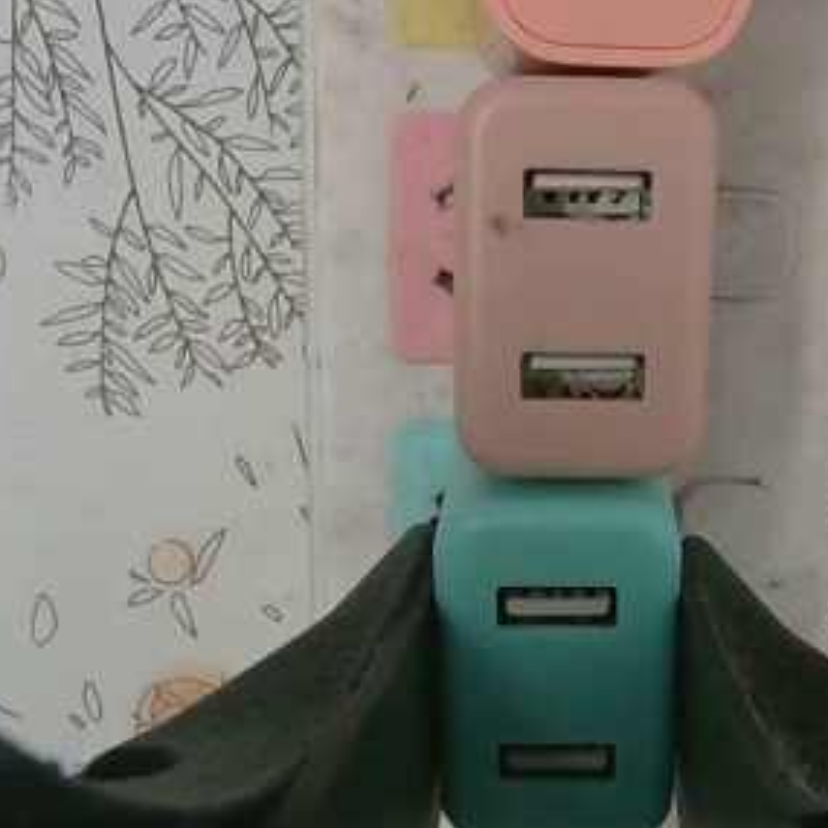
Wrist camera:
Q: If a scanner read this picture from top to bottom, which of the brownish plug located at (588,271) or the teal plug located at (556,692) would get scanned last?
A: The teal plug.
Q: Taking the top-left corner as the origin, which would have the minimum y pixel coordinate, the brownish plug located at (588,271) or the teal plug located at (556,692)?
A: The brownish plug.
